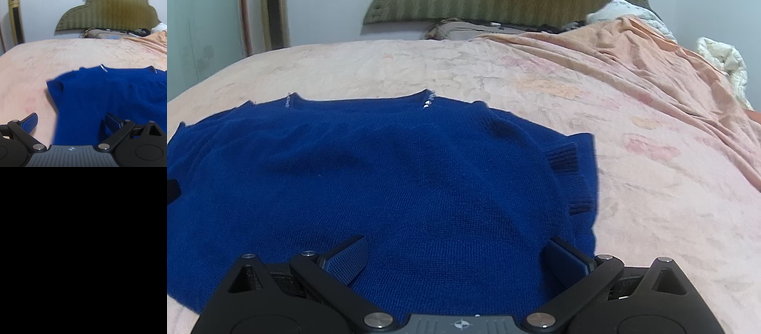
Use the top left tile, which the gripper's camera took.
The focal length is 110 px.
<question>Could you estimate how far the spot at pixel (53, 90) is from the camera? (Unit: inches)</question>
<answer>7.7</answer>
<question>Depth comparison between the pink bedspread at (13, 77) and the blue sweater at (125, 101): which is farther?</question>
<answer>pink bedspread</answer>
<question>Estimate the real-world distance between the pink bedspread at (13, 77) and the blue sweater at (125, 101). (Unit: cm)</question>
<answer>28.7</answer>
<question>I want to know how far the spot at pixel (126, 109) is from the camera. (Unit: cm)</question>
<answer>17.0</answer>
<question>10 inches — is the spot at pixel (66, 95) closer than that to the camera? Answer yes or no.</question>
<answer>yes</answer>
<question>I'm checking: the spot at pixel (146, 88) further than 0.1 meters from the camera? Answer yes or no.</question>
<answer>yes</answer>
